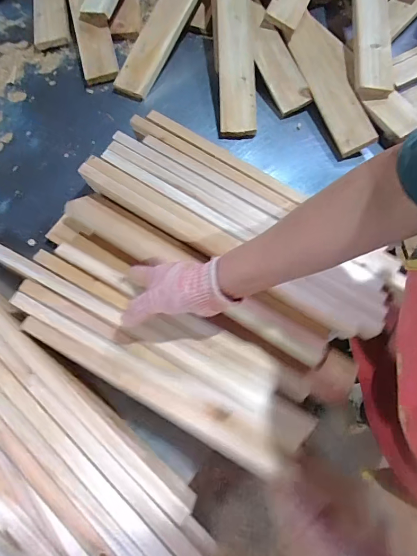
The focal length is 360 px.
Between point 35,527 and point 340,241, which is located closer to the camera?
point 340,241

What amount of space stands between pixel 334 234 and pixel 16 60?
0.82 metres

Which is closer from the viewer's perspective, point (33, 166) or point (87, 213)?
point (87, 213)

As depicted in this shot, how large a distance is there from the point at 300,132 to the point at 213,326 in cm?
42.6

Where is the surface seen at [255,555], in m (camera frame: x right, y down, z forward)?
(0.140, 0.750, 1.137)

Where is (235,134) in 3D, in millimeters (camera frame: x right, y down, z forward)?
(54, -285, 676)

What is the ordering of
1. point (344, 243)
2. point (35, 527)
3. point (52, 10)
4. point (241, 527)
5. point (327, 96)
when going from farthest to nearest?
1. point (241, 527)
2. point (52, 10)
3. point (327, 96)
4. point (35, 527)
5. point (344, 243)

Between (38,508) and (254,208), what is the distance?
0.46 meters

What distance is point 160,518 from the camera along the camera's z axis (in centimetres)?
46.6

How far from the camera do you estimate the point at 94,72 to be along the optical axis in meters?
0.71

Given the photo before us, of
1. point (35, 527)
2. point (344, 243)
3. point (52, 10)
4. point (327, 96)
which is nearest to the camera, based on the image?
point (344, 243)

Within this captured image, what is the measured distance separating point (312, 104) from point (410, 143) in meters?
0.44

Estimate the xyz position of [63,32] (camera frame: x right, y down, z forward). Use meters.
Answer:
(-0.331, -0.562, 0.778)

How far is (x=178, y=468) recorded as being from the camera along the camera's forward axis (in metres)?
0.55

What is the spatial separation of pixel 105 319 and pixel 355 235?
0.35 m

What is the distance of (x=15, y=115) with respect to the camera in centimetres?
73.9

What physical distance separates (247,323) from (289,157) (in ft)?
1.12

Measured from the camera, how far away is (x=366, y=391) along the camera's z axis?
76.7 cm

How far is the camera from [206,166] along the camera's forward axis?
58.5cm

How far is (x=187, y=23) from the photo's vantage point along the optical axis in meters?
0.77

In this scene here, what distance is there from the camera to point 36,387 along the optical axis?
0.51 metres

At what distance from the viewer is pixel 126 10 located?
775mm

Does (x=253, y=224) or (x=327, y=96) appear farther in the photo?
(x=327, y=96)
